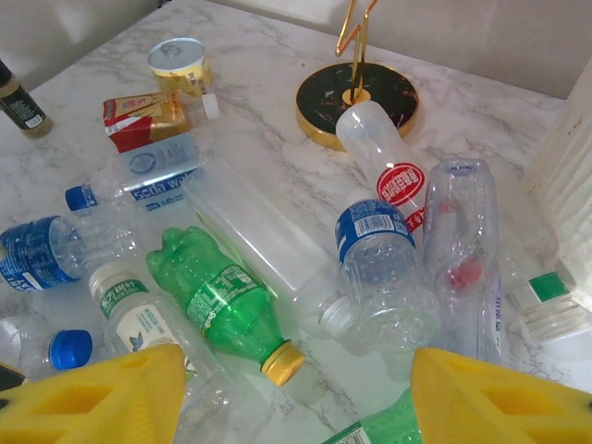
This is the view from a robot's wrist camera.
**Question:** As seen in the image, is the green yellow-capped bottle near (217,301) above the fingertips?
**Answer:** yes

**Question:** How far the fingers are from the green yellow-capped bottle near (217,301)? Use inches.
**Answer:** 7.6

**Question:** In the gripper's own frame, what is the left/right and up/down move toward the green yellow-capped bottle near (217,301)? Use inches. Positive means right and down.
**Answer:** -2.4, 3.7

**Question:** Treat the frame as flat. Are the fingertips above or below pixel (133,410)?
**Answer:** above

